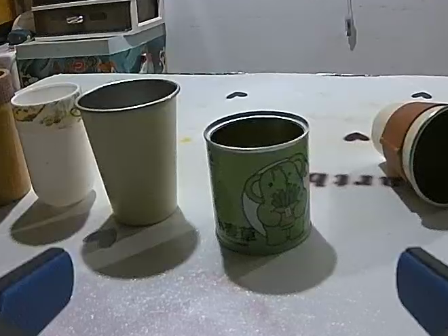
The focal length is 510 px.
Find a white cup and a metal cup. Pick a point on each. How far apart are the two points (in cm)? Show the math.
White cup: at (51, 142), depth: about 40.0 cm
Metal cup: at (136, 145), depth: about 36.4 cm
Difference in the image plane: about 8.1 cm
Depth difference = 40.0 - 36.4 = 3.6 cm
Total distance = sqrt(difference in the image plane^2 + depth difference^2) = sqrt(8.1^2 + 3.6^2) = 8.9 cm
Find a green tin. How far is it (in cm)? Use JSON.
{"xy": [259, 182], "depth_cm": 32.7}
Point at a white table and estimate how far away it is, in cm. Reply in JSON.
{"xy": [296, 322], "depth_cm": 27.8}
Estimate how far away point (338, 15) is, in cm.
130.8
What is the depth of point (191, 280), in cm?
32.4
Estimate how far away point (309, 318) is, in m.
0.280
